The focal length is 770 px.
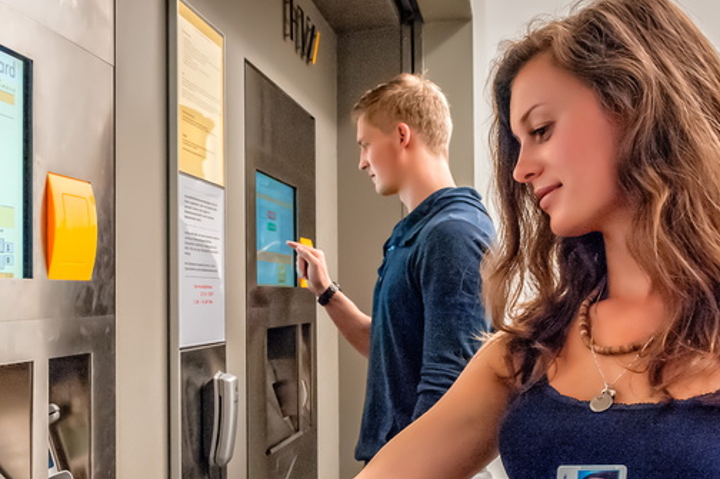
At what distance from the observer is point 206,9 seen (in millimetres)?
1682

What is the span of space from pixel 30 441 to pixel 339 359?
6.52 ft

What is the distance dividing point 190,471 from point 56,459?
0.43m

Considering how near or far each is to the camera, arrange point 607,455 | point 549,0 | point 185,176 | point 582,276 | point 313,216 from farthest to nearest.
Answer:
point 549,0 > point 313,216 > point 185,176 > point 582,276 > point 607,455

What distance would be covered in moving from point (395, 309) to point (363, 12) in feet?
4.73

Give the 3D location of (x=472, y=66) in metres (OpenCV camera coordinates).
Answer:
(0.41, -0.65, 2.99)

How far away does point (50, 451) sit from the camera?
1102mm

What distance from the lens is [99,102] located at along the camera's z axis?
118cm

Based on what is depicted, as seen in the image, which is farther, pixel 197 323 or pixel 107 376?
pixel 197 323

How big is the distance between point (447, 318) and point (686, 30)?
0.73 m

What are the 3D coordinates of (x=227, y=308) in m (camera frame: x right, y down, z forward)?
(-0.30, 0.16, 1.75)

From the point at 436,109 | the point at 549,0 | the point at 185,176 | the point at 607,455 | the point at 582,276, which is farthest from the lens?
the point at 549,0

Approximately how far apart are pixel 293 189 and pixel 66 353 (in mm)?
1309

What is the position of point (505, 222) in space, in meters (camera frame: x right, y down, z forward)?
(0.22, -0.02, 1.20)

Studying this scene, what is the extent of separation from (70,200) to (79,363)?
251 mm

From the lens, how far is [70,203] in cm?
108

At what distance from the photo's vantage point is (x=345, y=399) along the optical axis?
2921 millimetres

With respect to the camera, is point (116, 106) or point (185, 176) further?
point (185, 176)

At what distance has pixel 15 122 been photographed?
0.99m

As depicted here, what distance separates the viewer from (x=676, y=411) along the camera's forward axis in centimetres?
86

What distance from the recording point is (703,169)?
0.93m

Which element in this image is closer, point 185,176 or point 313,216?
point 185,176

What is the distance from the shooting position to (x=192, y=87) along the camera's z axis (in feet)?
5.09
